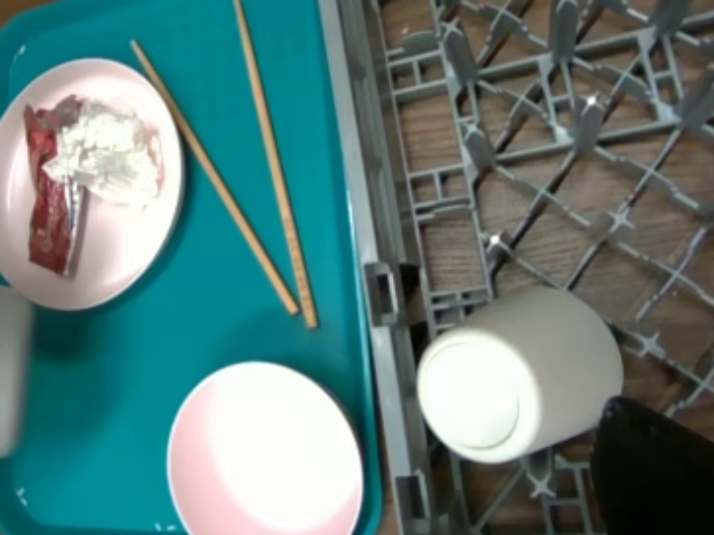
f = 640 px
1. Would the cup mostly fit inside a crop of the image's left half?
[a] yes [b] no
b
2. If someone accidentally deleted half the image and the cup survived, which half went, left or right?
[a] right [b] left
b
